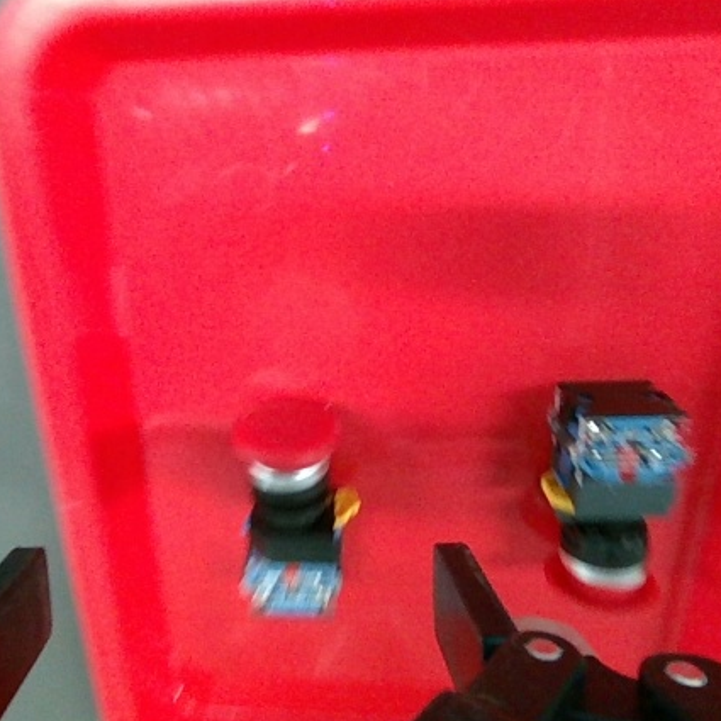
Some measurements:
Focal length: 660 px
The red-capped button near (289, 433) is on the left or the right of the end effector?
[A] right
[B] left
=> [A]
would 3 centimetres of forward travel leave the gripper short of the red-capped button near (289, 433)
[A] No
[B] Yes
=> [B]
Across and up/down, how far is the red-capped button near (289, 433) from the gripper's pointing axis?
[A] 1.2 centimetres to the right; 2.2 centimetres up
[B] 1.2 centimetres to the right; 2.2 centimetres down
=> [A]
